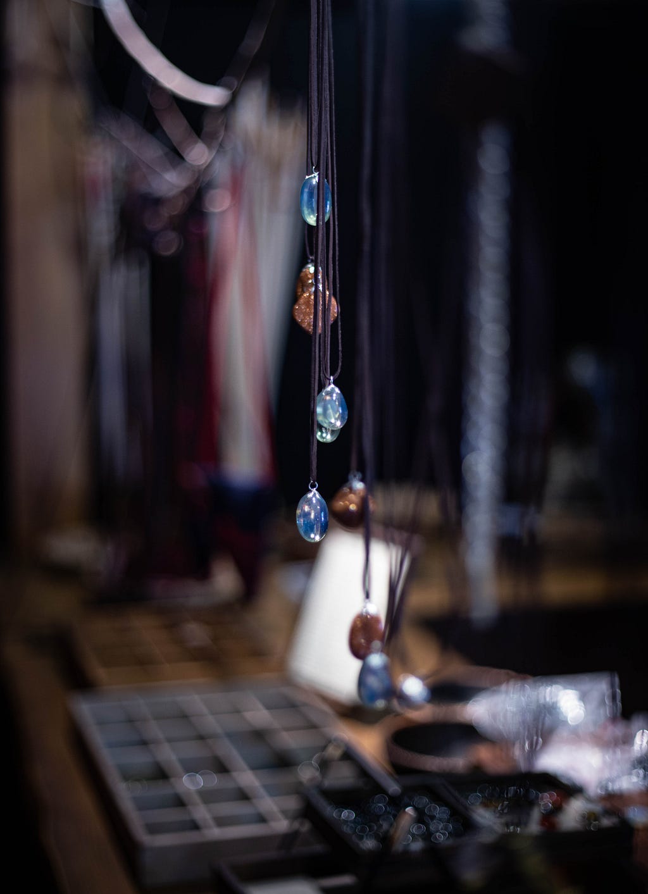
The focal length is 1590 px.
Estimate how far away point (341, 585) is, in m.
1.418
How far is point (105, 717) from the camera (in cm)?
136.8
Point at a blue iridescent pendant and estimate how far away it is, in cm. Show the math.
Pixel: (312, 516)
Endpoints: (312, 487), (313, 543)
Size in pixels = √((313 − 312)² + (543 − 487)²) = 56 px
Physical size ≈ 2.7 cm
Depth = focal length × physical size / size in pixels = 1590 × 2.7 / 56 = 76.7 cm
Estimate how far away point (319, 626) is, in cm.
143.6
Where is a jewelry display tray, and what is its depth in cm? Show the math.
Pixel: (203, 768)
Endpoints: (95, 779), (355, 762)
Size in pixels = √((355 − 95)² + (779 − 762)²) = 261 px
Physical size ≈ 20.9 cm
Depth = focal length × physical size / size in pixels = 1590 × 20.9 / 261 = 127.3 cm
